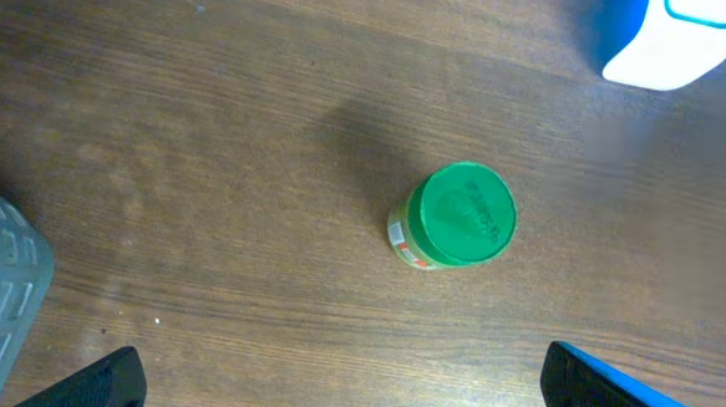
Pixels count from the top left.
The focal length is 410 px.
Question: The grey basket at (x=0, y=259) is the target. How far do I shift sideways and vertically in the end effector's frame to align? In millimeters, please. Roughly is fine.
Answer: Go 182 mm to the left and 37 mm down.

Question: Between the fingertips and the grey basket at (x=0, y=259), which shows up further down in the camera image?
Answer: In the camera image, the fingertips appear further down.

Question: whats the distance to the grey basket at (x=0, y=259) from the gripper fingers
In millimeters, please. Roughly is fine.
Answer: I'd put it at 216 mm.

